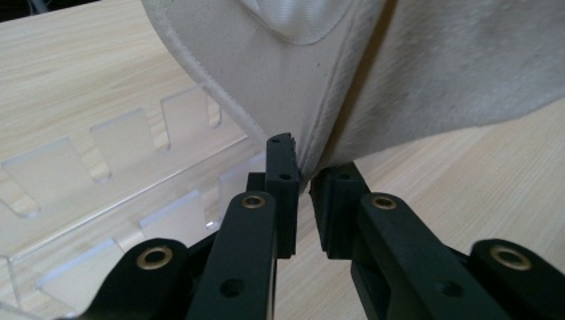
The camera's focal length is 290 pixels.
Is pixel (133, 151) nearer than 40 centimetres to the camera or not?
yes
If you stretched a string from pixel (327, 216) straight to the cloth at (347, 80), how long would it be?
4.0 centimetres
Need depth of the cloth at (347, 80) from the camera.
7.9 centimetres
